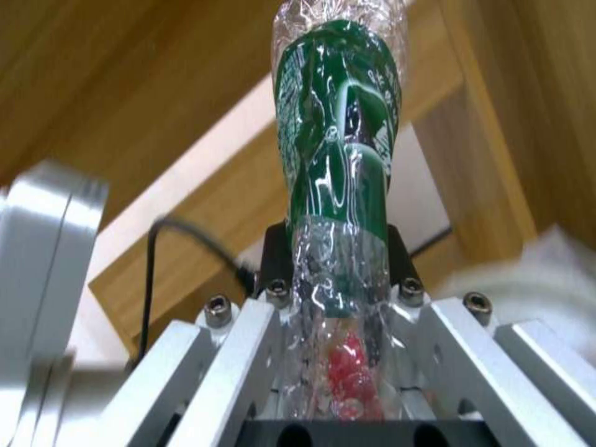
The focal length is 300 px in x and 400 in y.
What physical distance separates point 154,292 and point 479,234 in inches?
21.89

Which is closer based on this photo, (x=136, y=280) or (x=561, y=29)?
(x=561, y=29)

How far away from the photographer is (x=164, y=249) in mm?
423

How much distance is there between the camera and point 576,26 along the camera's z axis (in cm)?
31.3

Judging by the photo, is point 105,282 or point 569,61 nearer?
point 569,61

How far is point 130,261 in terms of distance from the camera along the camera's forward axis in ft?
1.421

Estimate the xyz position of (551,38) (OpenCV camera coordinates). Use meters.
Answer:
(0.295, -0.159, 0.349)

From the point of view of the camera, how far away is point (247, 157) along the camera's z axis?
1.232 ft

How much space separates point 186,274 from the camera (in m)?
0.428

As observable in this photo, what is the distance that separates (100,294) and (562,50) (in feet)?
2.137

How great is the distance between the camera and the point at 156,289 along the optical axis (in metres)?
0.439

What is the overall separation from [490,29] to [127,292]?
613 mm

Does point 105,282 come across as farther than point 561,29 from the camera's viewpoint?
Yes

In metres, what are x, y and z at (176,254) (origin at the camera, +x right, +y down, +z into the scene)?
(-0.175, 0.037, 0.423)

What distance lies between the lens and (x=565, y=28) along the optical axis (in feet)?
1.068

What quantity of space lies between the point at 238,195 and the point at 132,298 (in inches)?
8.15

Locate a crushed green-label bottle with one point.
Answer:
(338, 156)

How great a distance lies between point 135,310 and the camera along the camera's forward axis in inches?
17.45
